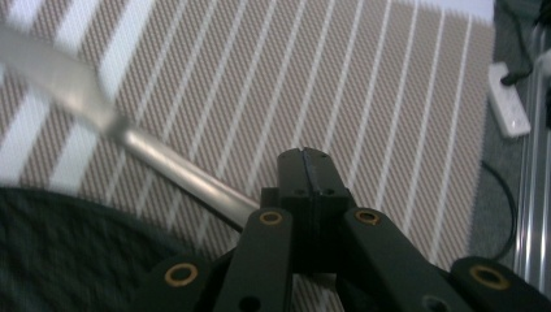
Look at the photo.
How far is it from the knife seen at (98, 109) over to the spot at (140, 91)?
about 1.8 cm

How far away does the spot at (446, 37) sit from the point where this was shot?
about 13.1 cm

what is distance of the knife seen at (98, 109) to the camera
about 11.3 cm

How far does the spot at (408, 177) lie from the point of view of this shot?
about 11.8 cm

